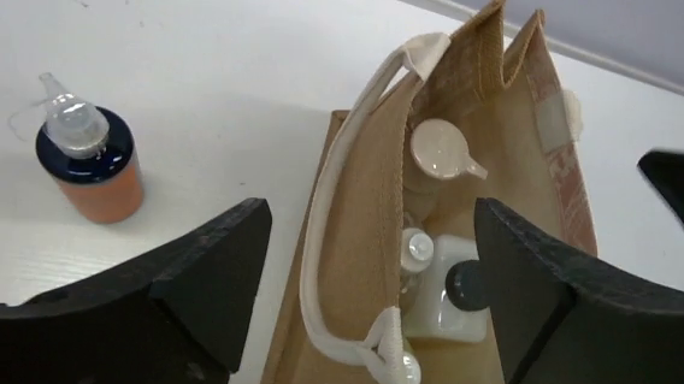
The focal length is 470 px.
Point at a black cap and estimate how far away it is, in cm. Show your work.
Position in the image: (465, 282)
Edge pixels: (460, 263), (470, 311)
Span in the image = √((470 - 460)² + (311 - 263)²) = 49 px
True span ≈ 3.3 cm
Depth = focal length · true span / span in the image = 470 · 3.3 / 49 = 31.7 cm
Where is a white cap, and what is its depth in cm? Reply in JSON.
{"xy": [417, 247], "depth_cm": 31.5}
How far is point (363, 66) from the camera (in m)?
0.573
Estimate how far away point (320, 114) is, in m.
0.529
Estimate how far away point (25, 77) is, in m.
0.424
